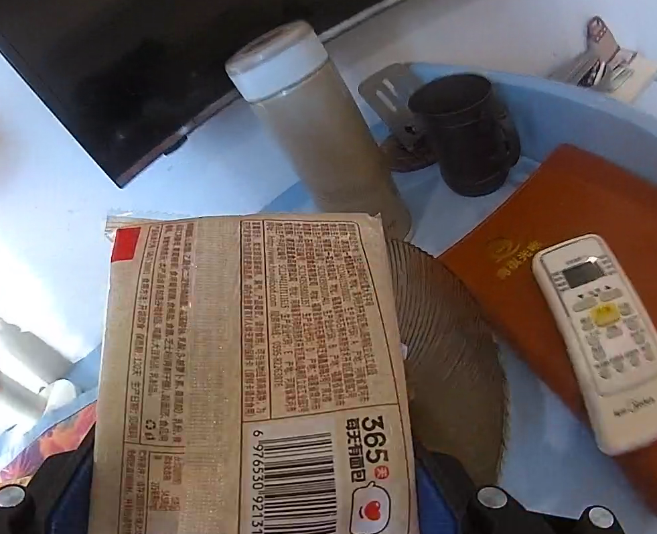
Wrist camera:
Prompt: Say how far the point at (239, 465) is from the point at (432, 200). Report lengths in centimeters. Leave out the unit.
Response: 33.3

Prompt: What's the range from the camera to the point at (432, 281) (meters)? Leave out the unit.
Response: 0.202

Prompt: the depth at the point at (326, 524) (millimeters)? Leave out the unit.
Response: 80

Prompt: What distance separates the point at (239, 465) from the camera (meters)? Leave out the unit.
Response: 0.084

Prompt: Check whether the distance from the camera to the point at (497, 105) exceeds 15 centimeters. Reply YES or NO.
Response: YES

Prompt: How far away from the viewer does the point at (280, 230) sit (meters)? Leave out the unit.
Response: 0.129

